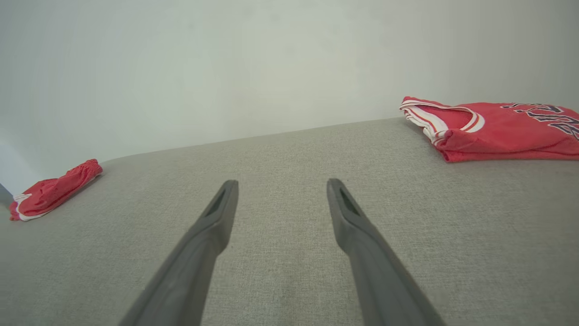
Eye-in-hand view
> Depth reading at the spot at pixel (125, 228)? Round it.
12 in
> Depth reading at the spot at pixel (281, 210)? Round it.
10 in
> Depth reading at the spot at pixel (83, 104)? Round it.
27 in
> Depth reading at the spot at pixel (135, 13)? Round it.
21 in
